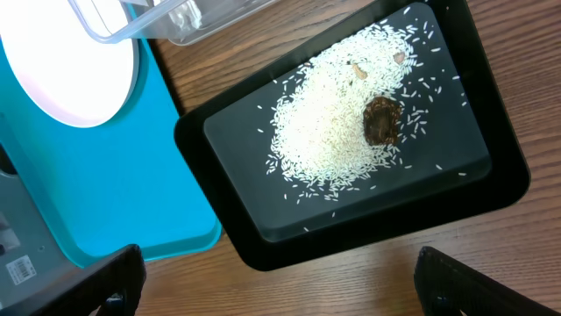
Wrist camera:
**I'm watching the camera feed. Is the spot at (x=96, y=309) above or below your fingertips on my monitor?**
Below.

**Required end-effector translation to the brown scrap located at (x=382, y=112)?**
0.093 m right, 0.001 m up, 0.179 m forward.

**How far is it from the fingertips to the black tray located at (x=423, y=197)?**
0.227 m.

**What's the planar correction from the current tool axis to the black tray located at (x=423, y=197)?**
0.139 m right, 0.078 m down.

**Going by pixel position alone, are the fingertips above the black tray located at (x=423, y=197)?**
No.

